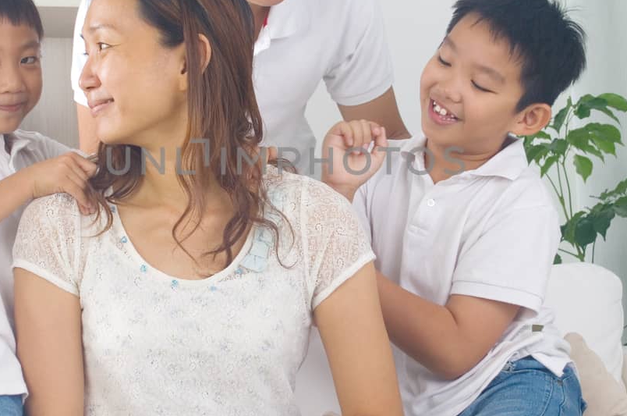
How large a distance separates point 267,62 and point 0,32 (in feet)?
1.84

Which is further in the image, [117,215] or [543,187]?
[543,187]

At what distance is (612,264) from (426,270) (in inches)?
61.3

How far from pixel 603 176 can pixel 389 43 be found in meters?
0.75

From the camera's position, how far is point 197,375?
1324mm

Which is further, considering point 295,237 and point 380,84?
point 380,84

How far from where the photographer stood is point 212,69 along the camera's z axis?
4.54ft

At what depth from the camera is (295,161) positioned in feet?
6.51

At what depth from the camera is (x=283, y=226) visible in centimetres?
141

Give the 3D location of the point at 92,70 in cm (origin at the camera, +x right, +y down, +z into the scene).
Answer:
(-27, -17, 136)

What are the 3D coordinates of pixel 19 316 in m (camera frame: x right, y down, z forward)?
(-0.35, 0.13, 1.33)

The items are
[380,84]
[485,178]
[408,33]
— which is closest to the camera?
[485,178]

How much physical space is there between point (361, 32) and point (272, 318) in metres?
0.82

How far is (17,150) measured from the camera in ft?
5.03

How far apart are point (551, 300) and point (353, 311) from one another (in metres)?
0.65

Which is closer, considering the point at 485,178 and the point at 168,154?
the point at 168,154

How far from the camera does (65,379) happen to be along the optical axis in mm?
1298

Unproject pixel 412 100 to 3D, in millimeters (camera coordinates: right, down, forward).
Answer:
(300, -326, 3410)

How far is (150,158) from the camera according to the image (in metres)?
1.42

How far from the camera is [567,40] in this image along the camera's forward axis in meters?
1.73

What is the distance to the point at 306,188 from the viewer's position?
145cm

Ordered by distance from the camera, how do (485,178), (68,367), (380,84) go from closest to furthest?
(68,367)
(485,178)
(380,84)

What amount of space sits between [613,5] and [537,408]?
1.81 m
